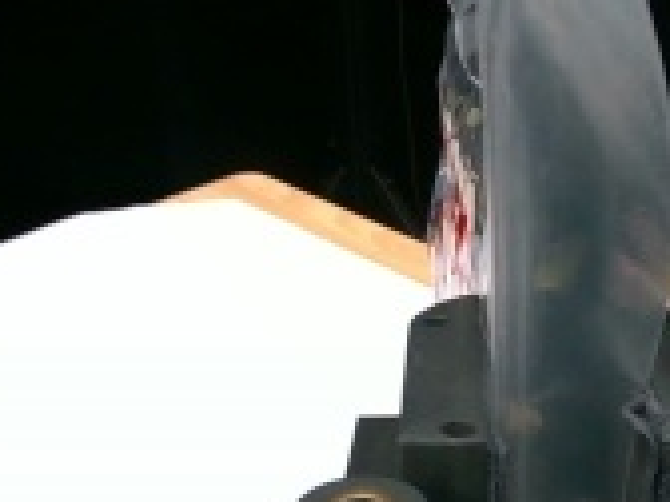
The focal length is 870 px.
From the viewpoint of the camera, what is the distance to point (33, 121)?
4.575ft

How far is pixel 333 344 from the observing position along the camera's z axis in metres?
0.576

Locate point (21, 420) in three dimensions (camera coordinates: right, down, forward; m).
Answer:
(-0.179, 0.099, 0.530)

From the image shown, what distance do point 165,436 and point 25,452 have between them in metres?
0.074

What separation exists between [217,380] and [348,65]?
1189 millimetres

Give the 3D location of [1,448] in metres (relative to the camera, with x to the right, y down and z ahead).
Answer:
(-0.182, 0.111, 0.509)

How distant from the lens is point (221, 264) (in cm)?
68.3

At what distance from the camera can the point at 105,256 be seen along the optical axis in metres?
0.706

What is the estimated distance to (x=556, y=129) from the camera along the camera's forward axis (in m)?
0.071

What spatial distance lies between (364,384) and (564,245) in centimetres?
46.9

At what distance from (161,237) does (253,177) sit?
0.513ft

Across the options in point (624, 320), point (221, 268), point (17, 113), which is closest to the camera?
point (624, 320)

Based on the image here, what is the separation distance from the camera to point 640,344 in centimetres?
7.6

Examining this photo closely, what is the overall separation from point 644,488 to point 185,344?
530 mm

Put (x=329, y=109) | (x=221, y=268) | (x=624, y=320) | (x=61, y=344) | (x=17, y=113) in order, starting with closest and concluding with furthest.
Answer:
1. (x=624, y=320)
2. (x=61, y=344)
3. (x=221, y=268)
4. (x=17, y=113)
5. (x=329, y=109)

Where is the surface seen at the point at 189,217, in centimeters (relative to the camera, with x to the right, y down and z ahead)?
(-11.9, -2.7, 76.2)

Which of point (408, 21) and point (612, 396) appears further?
point (408, 21)

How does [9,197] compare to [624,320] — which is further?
[9,197]

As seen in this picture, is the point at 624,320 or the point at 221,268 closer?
the point at 624,320

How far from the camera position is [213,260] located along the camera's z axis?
69.2 cm

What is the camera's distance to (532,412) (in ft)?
0.251

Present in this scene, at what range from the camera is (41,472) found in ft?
1.600

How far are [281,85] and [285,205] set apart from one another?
933 mm
